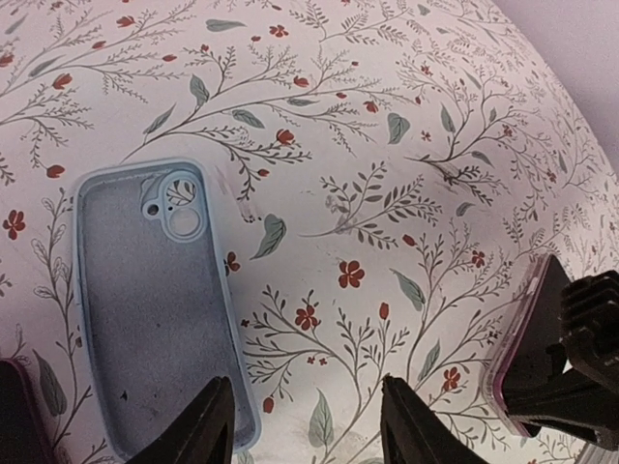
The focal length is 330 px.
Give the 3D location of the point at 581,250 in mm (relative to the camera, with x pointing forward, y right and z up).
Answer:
(269, 295, -25)

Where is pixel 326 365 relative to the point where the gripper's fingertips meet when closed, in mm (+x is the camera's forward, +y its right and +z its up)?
(68, 10, -21)

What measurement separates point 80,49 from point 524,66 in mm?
536

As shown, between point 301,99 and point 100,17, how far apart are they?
0.611 feet

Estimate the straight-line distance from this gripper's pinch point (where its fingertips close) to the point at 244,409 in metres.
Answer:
0.064

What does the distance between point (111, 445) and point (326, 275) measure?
14.3 cm

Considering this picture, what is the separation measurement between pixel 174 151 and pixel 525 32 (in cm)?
65.8

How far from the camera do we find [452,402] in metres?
0.174

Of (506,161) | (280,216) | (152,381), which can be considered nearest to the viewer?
(152,381)

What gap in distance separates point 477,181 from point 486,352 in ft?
0.440

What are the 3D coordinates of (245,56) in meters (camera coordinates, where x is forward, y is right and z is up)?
(0.217, -0.045, 0.125)

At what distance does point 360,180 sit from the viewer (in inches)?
8.15

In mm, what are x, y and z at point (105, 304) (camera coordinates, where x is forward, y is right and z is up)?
(137, -98, -38)

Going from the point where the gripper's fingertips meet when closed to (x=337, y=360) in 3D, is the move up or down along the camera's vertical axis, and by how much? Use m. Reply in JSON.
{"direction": "down", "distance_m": 0.019}

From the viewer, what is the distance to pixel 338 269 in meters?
0.182

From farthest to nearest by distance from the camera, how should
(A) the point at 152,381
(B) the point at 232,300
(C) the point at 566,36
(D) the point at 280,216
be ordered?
(C) the point at 566,36 > (D) the point at 280,216 > (B) the point at 232,300 > (A) the point at 152,381

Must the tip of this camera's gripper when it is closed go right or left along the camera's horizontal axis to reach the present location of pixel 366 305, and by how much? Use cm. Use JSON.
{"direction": "right", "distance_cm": 3.3}

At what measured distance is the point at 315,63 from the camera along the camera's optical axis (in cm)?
23.3

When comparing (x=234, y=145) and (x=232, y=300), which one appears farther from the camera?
(x=234, y=145)

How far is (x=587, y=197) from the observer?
0.310 meters

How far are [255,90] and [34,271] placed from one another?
177mm

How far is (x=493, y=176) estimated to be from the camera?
0.252 metres

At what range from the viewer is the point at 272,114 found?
20.5 cm

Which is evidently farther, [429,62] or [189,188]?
[429,62]

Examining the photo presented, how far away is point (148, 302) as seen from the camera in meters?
0.144

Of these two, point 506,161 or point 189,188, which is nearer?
point 189,188

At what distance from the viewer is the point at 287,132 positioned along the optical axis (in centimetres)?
20.3
